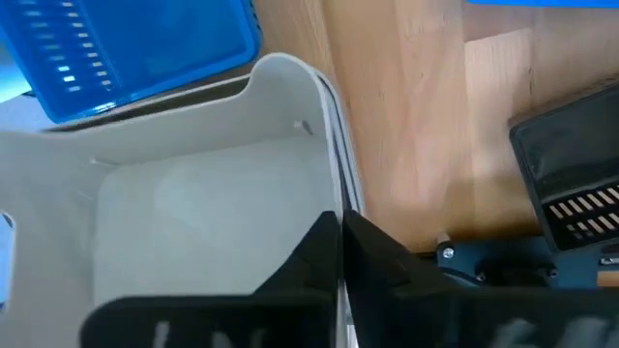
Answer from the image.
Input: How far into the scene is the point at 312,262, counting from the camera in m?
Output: 0.069 m.
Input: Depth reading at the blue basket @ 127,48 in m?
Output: 0.286 m.
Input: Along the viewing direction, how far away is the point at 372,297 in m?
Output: 0.067 m.
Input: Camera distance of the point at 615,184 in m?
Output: 0.255 m.
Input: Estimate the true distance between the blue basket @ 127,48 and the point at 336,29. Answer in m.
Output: 0.193 m.
